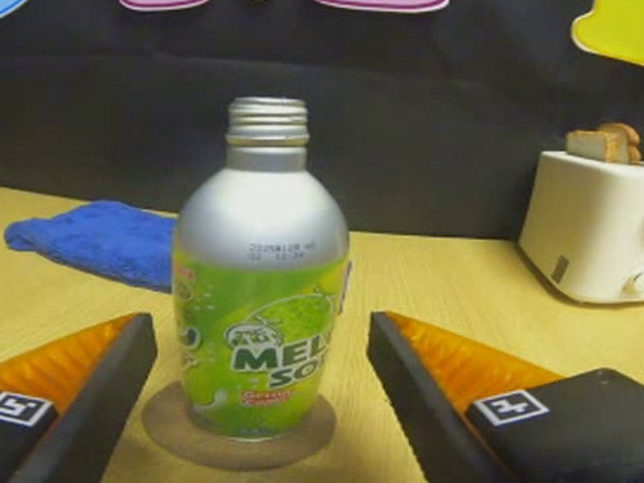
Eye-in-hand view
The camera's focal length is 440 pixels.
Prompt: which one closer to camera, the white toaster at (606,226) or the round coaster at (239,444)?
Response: The round coaster

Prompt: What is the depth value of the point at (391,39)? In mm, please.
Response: ~413 mm

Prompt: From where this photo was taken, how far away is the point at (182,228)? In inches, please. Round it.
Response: ~6 in

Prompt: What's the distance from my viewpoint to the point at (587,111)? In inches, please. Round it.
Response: ~17 in

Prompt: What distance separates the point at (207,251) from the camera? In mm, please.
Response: ~141 mm

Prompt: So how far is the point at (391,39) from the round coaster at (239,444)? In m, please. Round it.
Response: ~0.44 m

